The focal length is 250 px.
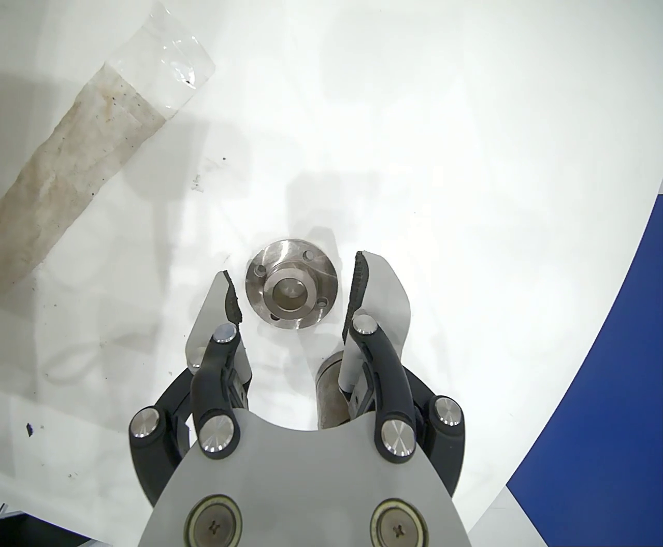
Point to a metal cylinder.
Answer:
(328, 388)

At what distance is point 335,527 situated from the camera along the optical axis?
5.1 cm

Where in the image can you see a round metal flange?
[291, 291]
